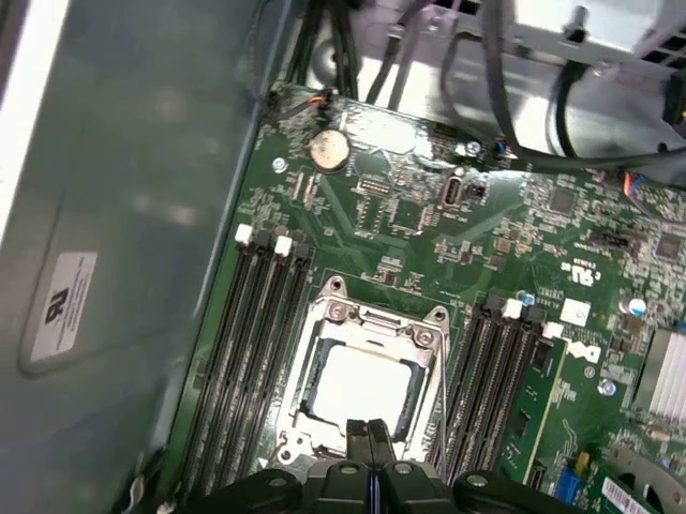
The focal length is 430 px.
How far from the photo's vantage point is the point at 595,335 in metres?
0.216

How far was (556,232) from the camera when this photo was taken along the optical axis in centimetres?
21.7

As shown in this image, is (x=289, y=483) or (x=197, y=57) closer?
(x=289, y=483)

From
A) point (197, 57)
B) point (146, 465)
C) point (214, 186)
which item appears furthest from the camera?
point (146, 465)

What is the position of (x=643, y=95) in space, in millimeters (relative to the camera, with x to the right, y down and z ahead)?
(163, -90, 228)

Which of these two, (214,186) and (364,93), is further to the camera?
(364,93)

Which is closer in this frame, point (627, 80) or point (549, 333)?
point (549, 333)

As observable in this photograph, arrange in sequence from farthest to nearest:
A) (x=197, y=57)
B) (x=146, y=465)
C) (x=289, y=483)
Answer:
(x=146, y=465) > (x=197, y=57) > (x=289, y=483)

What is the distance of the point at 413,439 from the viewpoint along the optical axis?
21.8 cm

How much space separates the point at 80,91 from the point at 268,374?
15.9 centimetres

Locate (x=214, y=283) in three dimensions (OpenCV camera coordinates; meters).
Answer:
(-0.068, 0.011, 0.225)

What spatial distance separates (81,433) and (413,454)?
151 millimetres

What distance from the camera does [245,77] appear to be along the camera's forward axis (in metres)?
0.196

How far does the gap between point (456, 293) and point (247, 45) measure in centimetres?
15.4

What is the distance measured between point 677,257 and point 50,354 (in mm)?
272

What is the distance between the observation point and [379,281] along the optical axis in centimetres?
22.1

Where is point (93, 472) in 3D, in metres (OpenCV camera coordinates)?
(-0.098, 0.083, 0.164)

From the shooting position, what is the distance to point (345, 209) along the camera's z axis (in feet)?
0.729

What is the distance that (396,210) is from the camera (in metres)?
0.221

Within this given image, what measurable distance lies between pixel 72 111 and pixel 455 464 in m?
0.220

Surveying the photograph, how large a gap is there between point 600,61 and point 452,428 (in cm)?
17.4

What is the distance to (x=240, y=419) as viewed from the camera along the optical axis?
0.223 metres

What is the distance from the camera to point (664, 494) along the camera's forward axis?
0.527ft
